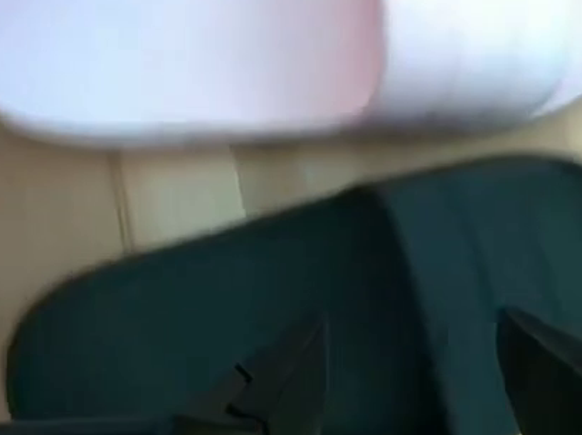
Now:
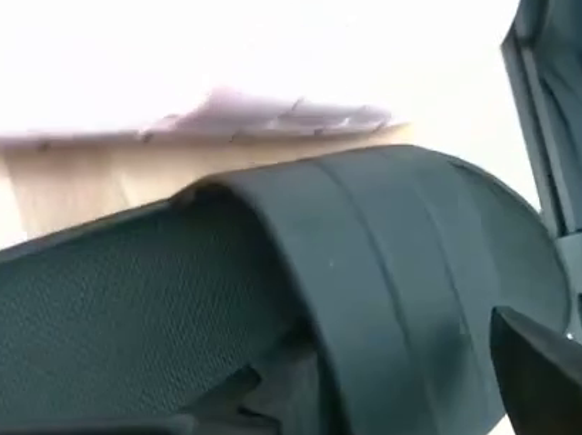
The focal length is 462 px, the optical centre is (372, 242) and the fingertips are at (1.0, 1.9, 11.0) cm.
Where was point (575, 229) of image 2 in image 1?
out of view
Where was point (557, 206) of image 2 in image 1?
out of view
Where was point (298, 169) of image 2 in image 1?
[425, 182]
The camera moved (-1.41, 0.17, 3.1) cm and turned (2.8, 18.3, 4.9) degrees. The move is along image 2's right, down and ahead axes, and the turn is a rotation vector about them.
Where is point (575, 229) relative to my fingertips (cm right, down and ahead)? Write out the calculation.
Match in image 1: out of view, so can't triangulate
Depth ≈ 21.2 cm
Right of the camera = (x - centre x) · depth / focal length = (575 - 372) · 21.2 / 462 = 9.3 cm
Down from the camera = (y - centre y) · depth / focal length = (229 - 242) · 21.2 / 462 = -0.6 cm
Offset = (right, down, depth) - fingertips = (9.3, -0.6, 21.2) - (1.0, 1.9, 11.0) = (8.3, -2.5, 10.2) cm
Would closing now pinch that exact spot? no
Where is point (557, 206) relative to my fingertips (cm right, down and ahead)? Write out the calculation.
Match in image 1: out of view, so can't triangulate
Depth ≈ 21.1 cm
Right of the camera = (x - centre x) · depth / focal length = (557 - 372) · 21.1 / 462 = 8.4 cm
Down from the camera = (y - centre y) · depth / focal length = (206 - 242) · 21.1 / 462 = -1.6 cm
Offset = (right, down, depth) - fingertips = (8.4, -1.6, 21.1) - (1.0, 1.9, 11.0) = (7.4, -3.5, 10.1) cm
Would closing now pinch that exact spot? no
